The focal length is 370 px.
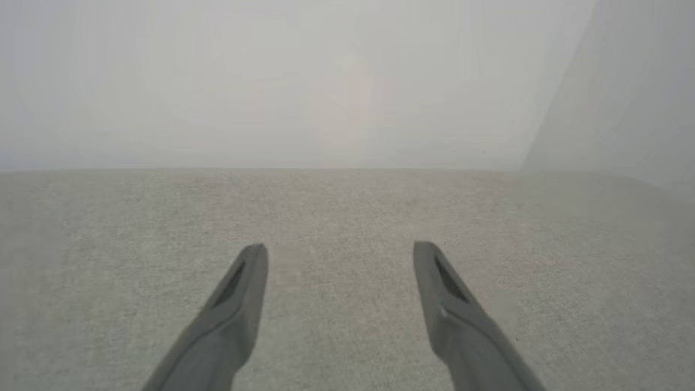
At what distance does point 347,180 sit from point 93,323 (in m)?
0.24

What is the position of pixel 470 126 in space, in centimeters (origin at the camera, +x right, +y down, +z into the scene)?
(22.2, -12.3, 66.1)

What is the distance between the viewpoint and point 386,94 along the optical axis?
572mm

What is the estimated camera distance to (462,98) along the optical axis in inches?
24.40

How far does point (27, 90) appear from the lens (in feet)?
1.39

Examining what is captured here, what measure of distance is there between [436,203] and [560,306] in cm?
13.8

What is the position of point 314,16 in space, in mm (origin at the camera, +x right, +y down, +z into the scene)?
(-43, -236, 481)

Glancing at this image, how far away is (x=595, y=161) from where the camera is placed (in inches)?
31.30

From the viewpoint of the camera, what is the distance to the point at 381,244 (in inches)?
10.97

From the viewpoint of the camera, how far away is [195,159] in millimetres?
529

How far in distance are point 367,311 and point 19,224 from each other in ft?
0.80

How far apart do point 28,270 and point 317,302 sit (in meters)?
0.17

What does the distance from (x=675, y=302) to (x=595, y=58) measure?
1.801 feet

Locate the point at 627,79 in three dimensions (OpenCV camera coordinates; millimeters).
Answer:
(554, -229, 713)

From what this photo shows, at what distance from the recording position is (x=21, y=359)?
0.540 feet

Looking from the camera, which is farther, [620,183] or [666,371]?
[620,183]

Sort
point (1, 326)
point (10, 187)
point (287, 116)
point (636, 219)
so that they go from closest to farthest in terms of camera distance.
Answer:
point (1, 326)
point (10, 187)
point (636, 219)
point (287, 116)

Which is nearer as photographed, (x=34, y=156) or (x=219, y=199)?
(x=219, y=199)

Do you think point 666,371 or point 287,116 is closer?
point 666,371

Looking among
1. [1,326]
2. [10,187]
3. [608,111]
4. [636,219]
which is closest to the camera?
[1,326]

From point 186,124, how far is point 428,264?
488 millimetres

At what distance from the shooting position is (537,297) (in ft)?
0.83

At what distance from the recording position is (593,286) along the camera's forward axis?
0.28 m
